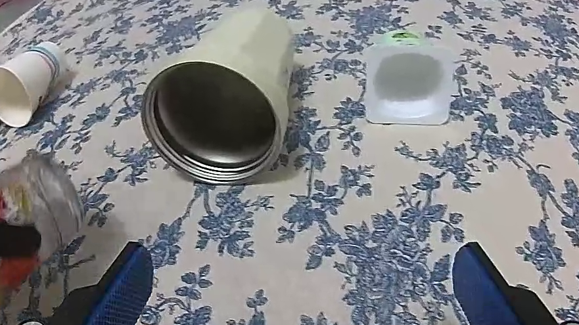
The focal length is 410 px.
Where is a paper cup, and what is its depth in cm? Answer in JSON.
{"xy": [18, 86], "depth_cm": 32.8}
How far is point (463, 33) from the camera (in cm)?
40.5
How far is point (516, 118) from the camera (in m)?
0.294
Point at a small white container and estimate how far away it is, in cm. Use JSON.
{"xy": [409, 71], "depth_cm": 28.0}
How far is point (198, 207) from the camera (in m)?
0.254
